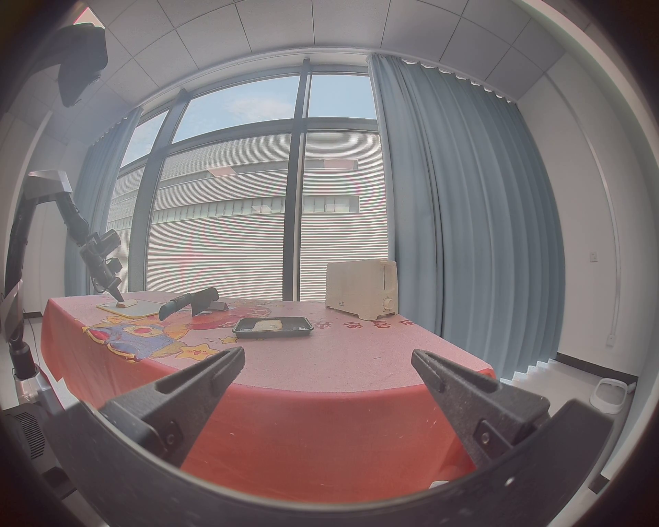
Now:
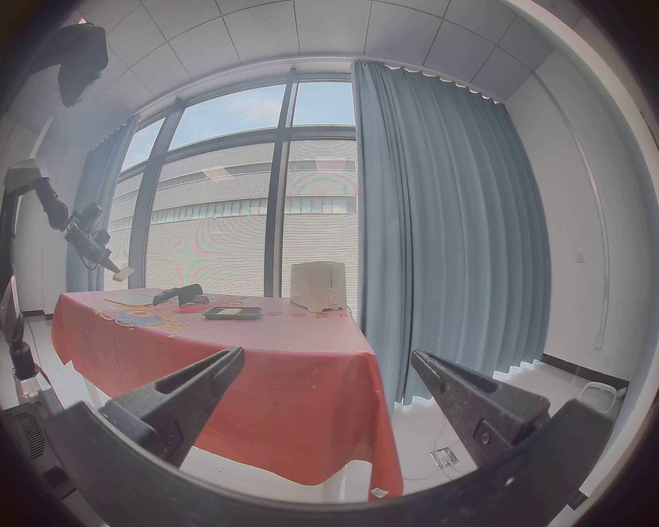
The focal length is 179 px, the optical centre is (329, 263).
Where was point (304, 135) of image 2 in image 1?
[321, 126]
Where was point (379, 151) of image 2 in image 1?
[406, 145]
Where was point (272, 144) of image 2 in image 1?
[287, 137]
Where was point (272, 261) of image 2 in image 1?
[291, 261]
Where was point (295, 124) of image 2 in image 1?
[310, 115]
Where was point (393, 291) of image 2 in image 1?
[427, 292]
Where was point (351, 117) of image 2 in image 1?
[370, 111]
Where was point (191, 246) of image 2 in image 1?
[196, 245]
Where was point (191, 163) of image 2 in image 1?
[196, 156]
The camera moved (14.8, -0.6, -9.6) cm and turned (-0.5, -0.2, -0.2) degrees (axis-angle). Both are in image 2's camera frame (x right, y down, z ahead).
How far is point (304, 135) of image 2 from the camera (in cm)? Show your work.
Same point in image 1: (321, 126)
Lens distortion: too large to triangulate
Depth by eye: about 121.7 cm
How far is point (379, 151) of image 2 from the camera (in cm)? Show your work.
Same point in image 1: (406, 145)
Lens distortion: too large to triangulate
Depth by eye: about 96.3 cm
